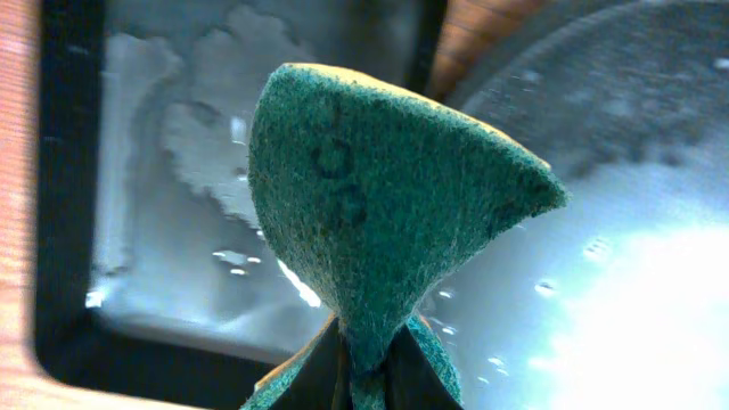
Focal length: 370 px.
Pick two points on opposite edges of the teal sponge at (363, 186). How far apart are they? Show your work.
Actual span ≈ 4.8 cm
Opposite edges: (280, 259), (451, 110)
Span in the image = √((451 - 280)² + (259 - 110)²) = 227 px
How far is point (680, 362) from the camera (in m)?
0.258
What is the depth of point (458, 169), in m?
0.070
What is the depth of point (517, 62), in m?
0.209
